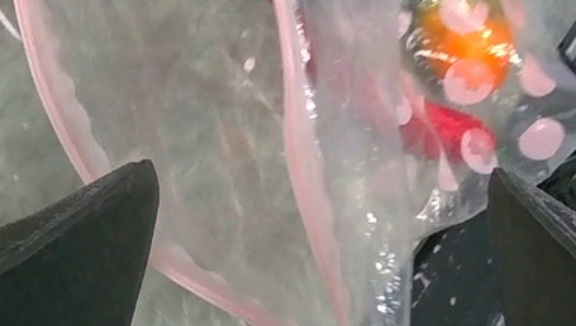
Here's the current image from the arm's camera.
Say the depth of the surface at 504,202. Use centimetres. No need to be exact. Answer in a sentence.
In this image, the depth of the surface at 504,202 is roughly 13 centimetres.
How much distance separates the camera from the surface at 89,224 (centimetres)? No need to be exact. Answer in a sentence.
The surface at 89,224 lies at roughly 11 centimetres from the camera.
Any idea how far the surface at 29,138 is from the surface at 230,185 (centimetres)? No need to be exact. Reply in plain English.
Straight-line distance, the surface at 29,138 to the surface at 230,185: 9 centimetres.
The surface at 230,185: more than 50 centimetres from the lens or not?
no
